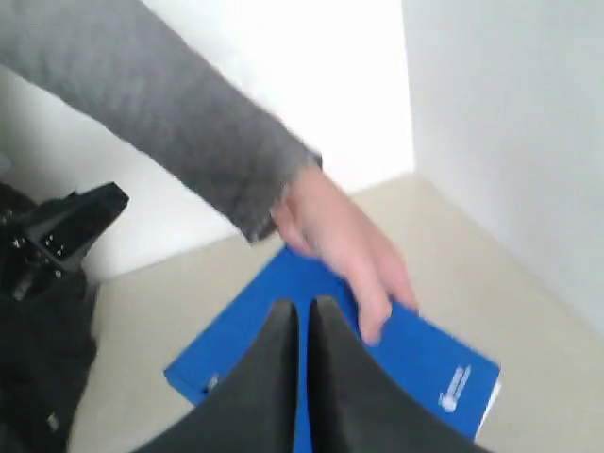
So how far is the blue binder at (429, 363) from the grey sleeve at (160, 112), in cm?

26.6 centimetres

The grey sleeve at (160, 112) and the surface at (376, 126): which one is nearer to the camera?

the grey sleeve at (160, 112)

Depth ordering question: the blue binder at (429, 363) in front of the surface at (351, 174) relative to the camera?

yes

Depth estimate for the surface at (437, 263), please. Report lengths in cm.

80.6 centimetres

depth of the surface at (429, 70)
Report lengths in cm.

81.4 centimetres

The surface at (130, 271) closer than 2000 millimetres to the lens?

yes

